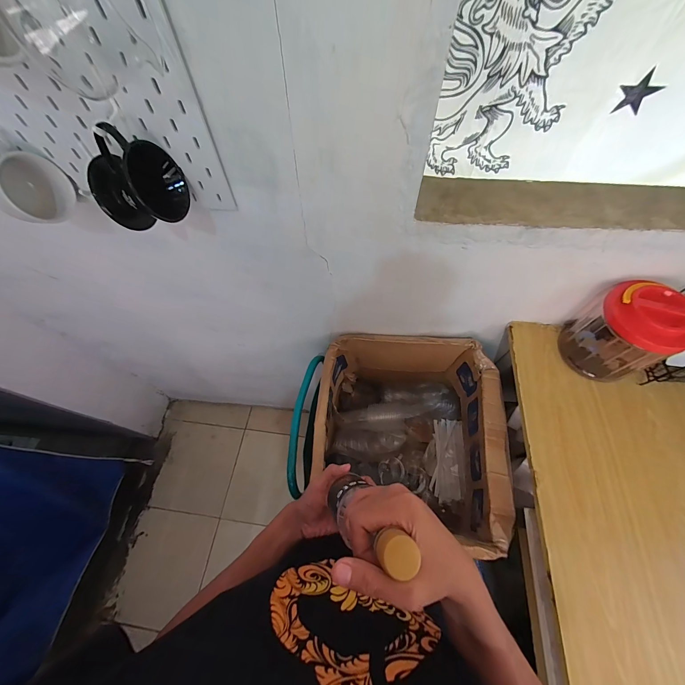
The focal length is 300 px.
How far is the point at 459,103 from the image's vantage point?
1.715 feet

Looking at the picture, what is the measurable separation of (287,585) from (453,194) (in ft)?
2.027

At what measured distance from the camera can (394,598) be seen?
0.216 meters

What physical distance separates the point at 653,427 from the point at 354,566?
2.304 ft

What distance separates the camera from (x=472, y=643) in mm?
264

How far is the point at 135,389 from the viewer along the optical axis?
48.14 inches

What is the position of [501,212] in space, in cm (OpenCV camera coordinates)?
(26.1, -21.3, 48.6)

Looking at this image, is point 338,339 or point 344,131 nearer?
point 344,131

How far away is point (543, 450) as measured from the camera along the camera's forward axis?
572mm

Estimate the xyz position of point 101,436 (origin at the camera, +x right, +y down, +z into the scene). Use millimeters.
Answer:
(-1072, 419, 1314)

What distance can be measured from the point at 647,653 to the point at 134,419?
1.599 meters

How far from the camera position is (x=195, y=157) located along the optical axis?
0.404 metres

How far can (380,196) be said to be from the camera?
45.2cm

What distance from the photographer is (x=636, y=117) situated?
0.509 m

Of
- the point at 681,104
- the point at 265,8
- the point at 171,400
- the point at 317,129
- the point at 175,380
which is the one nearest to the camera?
the point at 265,8

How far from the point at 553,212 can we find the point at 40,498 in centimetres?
144.6

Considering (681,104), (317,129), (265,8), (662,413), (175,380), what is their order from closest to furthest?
(265,8)
(317,129)
(681,104)
(662,413)
(175,380)

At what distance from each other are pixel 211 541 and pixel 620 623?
1.355m

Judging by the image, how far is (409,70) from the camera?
1.032ft

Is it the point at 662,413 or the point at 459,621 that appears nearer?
the point at 459,621

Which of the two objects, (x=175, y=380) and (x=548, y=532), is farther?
(x=175, y=380)

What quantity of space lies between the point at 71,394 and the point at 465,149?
1.379 metres

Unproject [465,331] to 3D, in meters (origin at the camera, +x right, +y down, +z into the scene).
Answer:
(0.310, -0.029, 0.748)
